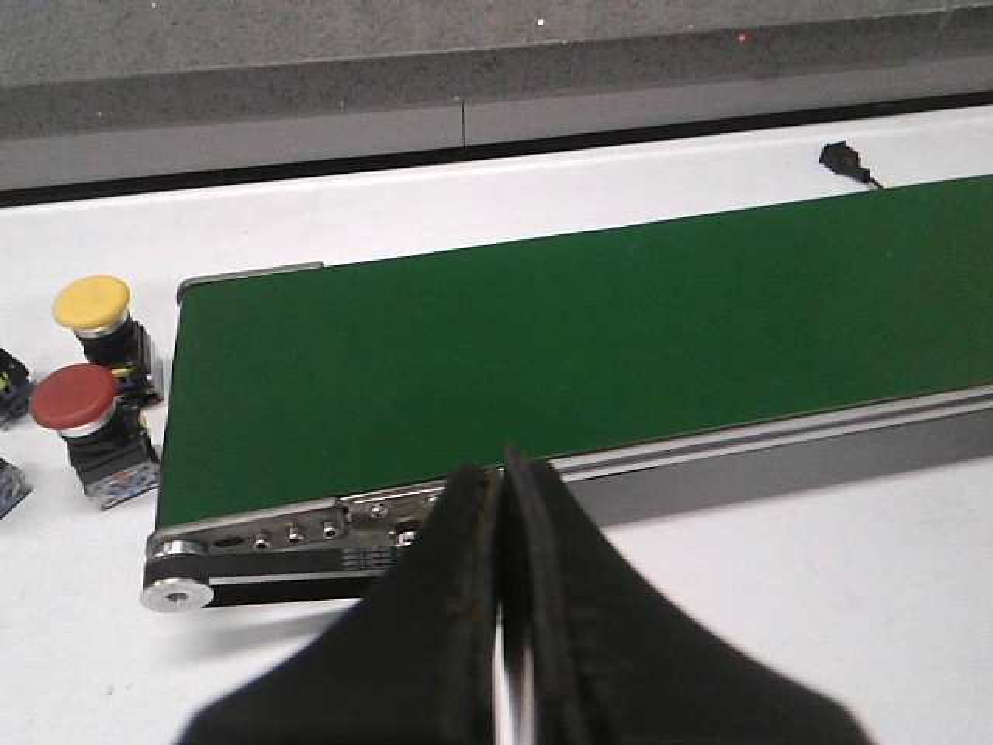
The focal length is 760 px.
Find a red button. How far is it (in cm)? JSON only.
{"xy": [70, 399], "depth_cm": 35.8}
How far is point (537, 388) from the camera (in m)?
0.369
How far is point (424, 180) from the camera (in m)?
0.598
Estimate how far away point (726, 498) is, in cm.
40.7
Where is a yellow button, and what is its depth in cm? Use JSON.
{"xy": [95, 301], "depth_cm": 40.3}
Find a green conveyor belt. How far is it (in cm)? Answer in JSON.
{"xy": [377, 373], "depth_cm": 37.6}
